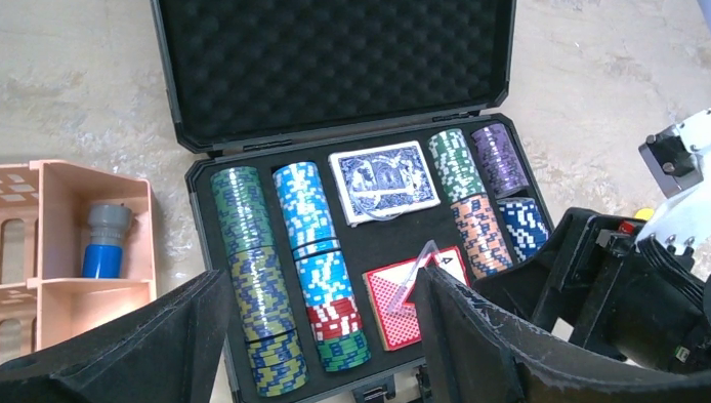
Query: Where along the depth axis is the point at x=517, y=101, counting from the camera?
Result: about 0.550 m
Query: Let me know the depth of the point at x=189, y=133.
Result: about 0.358 m
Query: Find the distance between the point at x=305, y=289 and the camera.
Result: about 0.345 m
